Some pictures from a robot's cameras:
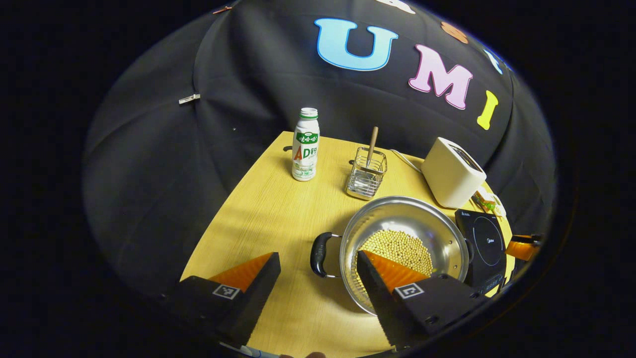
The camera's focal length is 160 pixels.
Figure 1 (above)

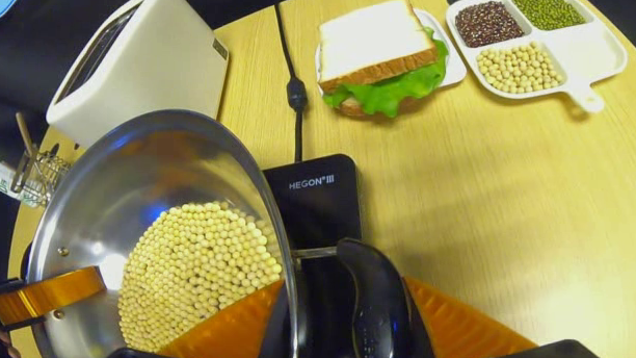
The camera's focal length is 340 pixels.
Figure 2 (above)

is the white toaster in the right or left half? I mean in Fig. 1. right
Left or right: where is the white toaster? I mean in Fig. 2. left
